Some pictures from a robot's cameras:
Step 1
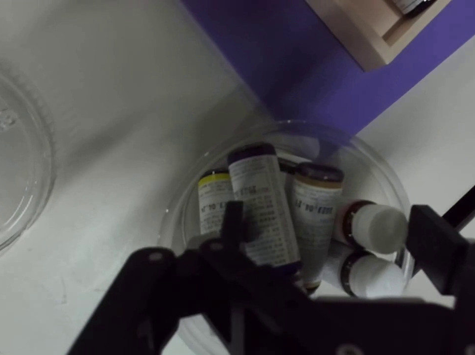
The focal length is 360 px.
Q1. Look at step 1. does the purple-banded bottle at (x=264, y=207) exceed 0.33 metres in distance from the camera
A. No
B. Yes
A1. A

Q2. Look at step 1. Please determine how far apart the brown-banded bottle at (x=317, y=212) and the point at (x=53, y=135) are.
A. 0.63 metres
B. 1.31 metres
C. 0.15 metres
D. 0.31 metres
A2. C

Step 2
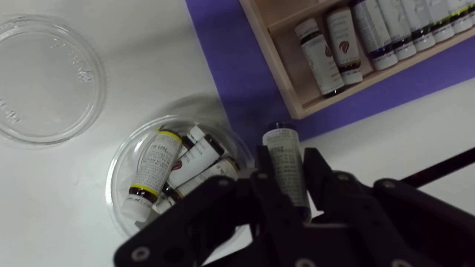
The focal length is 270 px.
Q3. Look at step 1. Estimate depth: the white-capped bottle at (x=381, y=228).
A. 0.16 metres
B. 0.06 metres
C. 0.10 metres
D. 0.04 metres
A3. A

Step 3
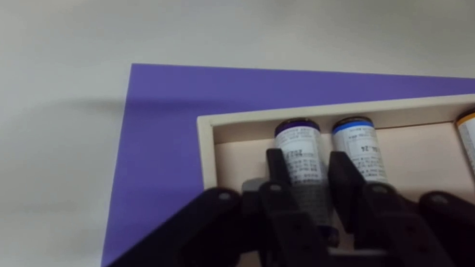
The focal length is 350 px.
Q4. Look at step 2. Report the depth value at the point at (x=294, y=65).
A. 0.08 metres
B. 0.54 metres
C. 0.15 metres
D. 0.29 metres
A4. D

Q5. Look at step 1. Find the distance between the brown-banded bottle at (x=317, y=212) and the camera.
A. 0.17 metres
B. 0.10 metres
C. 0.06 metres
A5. A

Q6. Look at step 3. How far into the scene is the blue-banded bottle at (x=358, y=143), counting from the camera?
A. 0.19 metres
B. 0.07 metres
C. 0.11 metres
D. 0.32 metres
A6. A

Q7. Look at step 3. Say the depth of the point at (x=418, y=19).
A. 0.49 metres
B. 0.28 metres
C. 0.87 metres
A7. B

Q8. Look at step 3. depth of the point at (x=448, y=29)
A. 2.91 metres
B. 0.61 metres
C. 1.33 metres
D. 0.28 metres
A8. D

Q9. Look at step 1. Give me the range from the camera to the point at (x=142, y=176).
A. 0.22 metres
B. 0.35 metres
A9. A

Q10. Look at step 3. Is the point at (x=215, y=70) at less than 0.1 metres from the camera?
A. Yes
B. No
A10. B

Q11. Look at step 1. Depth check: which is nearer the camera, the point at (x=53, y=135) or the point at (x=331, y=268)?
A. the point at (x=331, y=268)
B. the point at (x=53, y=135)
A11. A

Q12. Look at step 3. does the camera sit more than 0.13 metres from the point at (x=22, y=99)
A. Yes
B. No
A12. A

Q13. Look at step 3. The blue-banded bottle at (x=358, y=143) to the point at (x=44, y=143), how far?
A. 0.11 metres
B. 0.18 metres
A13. B

